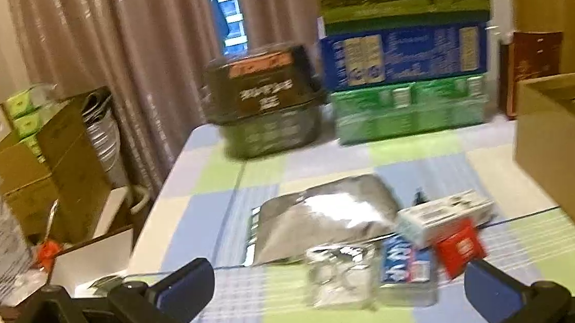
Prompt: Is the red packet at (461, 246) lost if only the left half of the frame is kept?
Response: yes

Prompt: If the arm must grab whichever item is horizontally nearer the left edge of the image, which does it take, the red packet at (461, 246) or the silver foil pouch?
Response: the silver foil pouch

